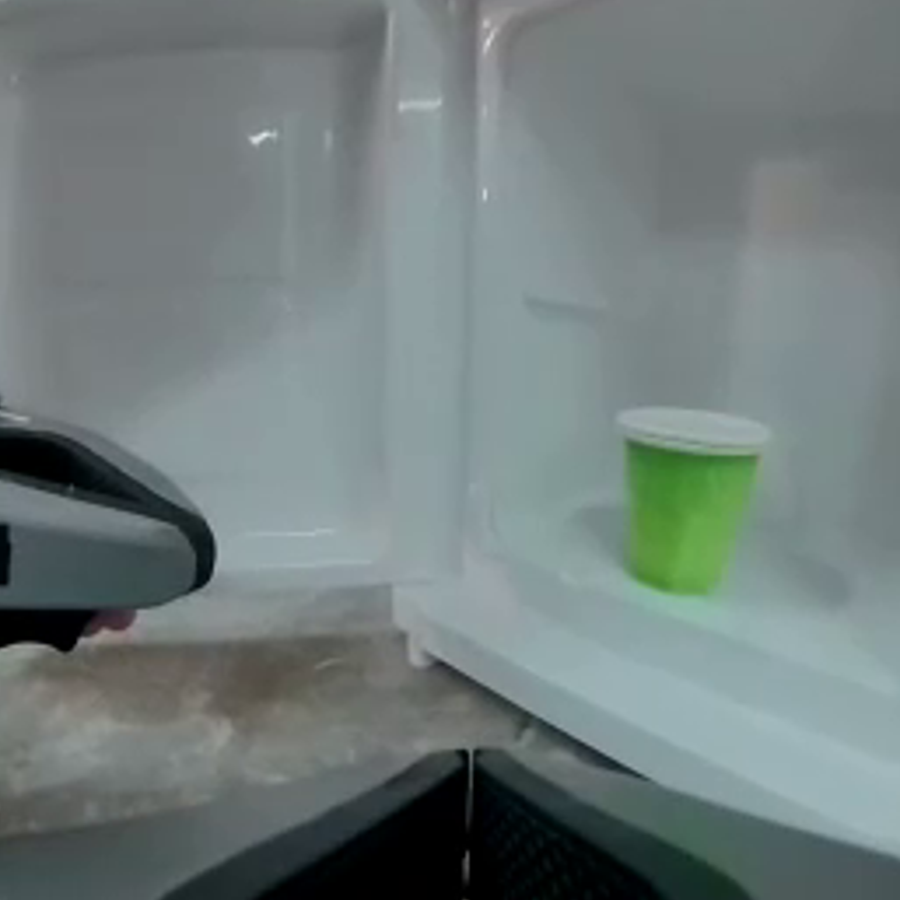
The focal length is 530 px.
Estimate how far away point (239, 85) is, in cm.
24.4
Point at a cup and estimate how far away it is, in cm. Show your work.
Position in the image: (691, 502)
Opposite edges: (628, 500), (747, 500)
Span in the image = 747 - 628 = 119 px
Real span: about 5.6 cm
Depth = focal length * real span / span in the image = 530 * 5.6 / 119 = 24.9 cm
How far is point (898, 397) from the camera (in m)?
0.260
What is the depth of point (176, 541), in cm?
14.1
